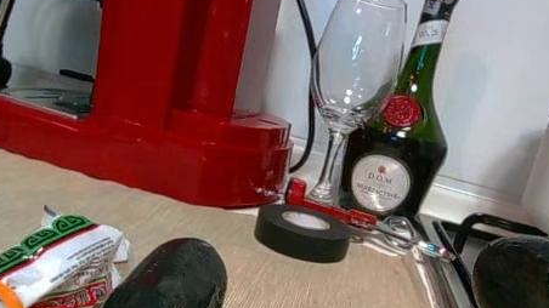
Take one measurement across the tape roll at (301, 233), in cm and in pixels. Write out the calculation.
Actual span ≈ 6.8 cm
Opposite edges: (256, 222), (348, 245)
Span in pixels = √((348 - 256)² + (245 - 222)²) = 95 px
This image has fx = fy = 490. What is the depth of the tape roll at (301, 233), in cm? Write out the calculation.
Distance = focal length · actual span / span in pixels = 490 · 6.8 / 95 = 35.1 cm
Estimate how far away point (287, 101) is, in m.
0.57
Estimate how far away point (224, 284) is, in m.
0.10
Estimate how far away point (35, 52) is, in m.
0.61
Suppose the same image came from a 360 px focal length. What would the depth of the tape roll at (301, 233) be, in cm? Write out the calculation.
Distance = focal length · actual span / span in pixels = 360 · 6.8 / 95 = 25.8 cm
